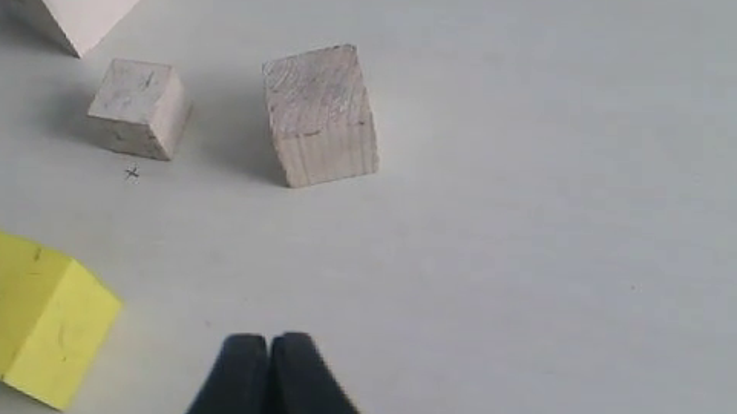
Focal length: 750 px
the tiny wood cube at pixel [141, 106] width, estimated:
5.4 cm.
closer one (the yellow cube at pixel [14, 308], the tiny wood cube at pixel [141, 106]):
The yellow cube.
